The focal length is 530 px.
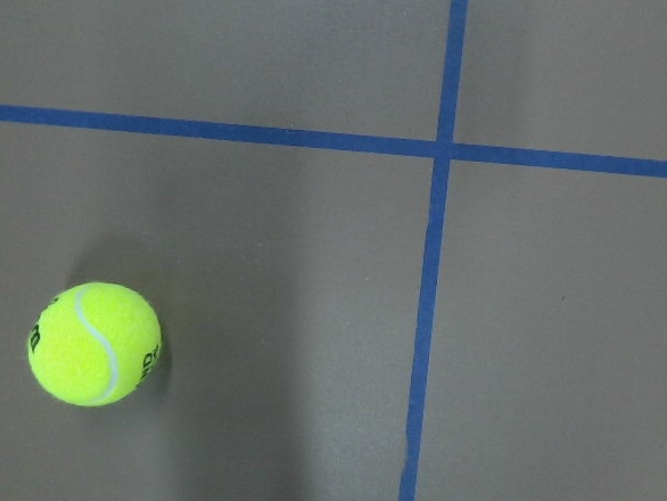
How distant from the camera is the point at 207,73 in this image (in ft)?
1.055

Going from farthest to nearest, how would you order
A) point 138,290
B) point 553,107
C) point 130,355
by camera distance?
point 138,290, point 553,107, point 130,355

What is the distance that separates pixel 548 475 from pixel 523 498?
0.072 feet

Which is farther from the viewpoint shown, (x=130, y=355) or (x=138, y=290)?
(x=138, y=290)

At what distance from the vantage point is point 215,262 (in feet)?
1.094

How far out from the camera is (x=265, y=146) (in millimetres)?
325

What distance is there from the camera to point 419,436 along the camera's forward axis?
1.118 ft

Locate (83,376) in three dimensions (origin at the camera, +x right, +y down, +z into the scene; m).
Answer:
(-0.130, 0.066, 0.277)

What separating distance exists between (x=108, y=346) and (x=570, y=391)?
277mm

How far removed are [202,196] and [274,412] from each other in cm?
14.6

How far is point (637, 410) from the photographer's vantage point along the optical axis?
0.334 metres

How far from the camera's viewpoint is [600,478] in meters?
0.340

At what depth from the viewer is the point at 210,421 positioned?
34.4 centimetres

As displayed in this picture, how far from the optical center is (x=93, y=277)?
337mm

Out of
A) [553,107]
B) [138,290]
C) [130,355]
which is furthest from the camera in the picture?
[138,290]

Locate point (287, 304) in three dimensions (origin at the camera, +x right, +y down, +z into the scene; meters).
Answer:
(-0.029, 0.034, 0.335)

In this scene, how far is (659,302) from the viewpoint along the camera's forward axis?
326 mm

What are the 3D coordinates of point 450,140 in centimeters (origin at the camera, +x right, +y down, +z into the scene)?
(7.2, -6.8, 32.1)

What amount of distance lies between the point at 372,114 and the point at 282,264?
4.28 inches

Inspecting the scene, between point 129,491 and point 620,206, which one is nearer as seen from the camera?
point 620,206

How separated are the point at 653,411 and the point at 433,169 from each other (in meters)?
0.210

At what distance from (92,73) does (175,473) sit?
261 millimetres

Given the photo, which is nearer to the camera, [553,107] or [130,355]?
[130,355]
